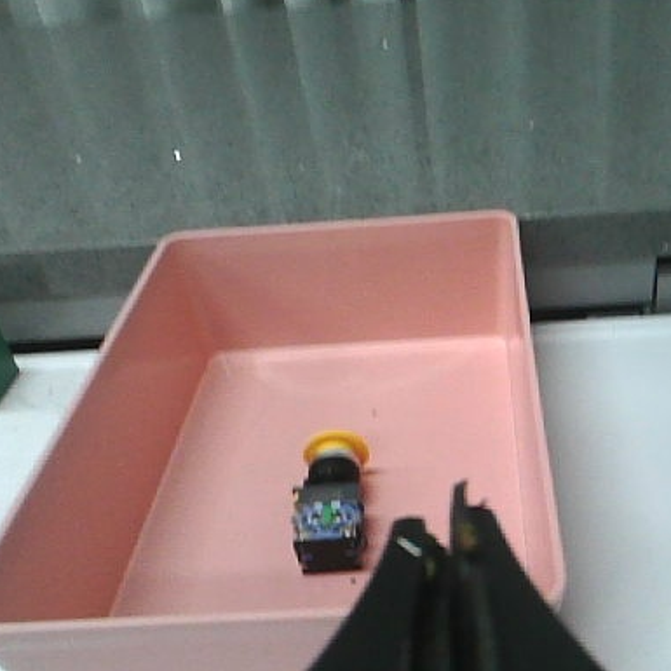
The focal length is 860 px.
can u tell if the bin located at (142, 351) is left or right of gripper Confirmed: left.
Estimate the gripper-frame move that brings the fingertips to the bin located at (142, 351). It's 0.179 m to the left, 0.114 m down and 0.385 m forward in the gripper's frame.
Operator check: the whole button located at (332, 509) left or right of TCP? My answer: left.
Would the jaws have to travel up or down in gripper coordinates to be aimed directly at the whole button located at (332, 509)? Go down.
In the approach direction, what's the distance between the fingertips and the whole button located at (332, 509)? About 0.303 m along the axis.
